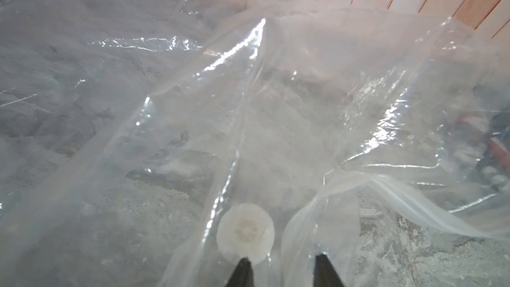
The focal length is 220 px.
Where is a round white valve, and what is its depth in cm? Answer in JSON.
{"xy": [245, 231], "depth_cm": 21.1}
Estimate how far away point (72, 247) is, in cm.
18.0
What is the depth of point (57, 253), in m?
0.18
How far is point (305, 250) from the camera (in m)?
0.21
